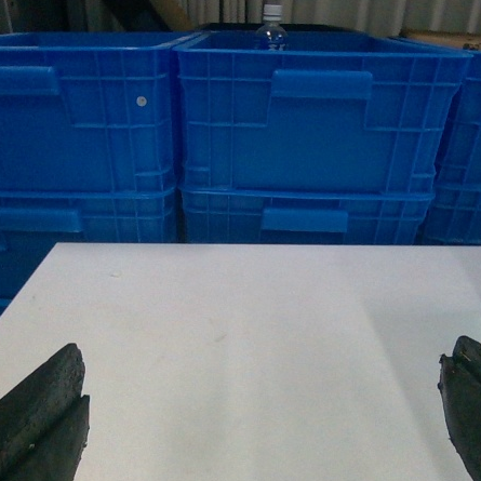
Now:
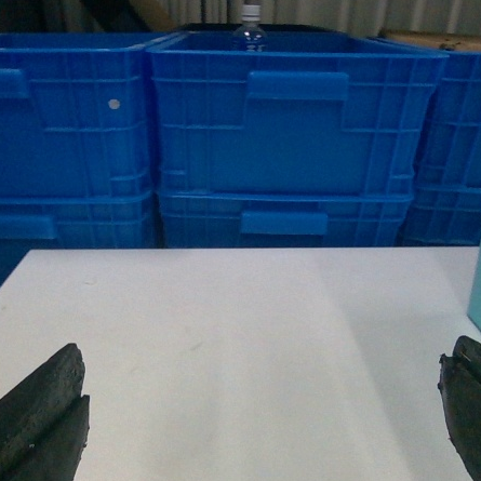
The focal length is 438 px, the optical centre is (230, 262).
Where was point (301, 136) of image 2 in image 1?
[323, 134]
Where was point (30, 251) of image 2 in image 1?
[57, 244]
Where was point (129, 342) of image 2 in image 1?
[154, 332]
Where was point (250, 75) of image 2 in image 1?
[275, 73]
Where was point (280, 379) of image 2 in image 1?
[303, 372]
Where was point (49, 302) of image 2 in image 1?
[76, 293]
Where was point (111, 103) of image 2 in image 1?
[139, 100]
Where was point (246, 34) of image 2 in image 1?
[268, 33]
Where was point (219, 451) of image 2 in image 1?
[245, 438]
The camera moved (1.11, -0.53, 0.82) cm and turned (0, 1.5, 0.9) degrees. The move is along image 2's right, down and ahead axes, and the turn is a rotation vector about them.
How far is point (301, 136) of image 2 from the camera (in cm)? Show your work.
Match in image 1: (323, 134)
Lens distortion: small
With the camera's turn undone = (323, 134) rotated by (0, -1.5, -0.9) degrees = (309, 133)
Disparity in x = 309 - 301 = 8 px, too small to triangulate
Estimated depth ≈ 49.3 cm
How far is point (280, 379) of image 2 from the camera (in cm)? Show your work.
Match in image 1: (303, 372)
Lens distortion: small
With the camera's turn undone = (303, 372) rotated by (0, -1.5, -0.9) degrees = (293, 370)
Disparity in x = 293 - 280 = 13 px
Pixels from centre = 293 - 230 = 63 px
Depth = (focal length × move right - pixels from centre × move ahead) / disparity = (438 × 1.11 - 63 × 0.82) / 13 = (486.18 - 51.66) / 13 = 434.52 / 13 = 33.4 cm
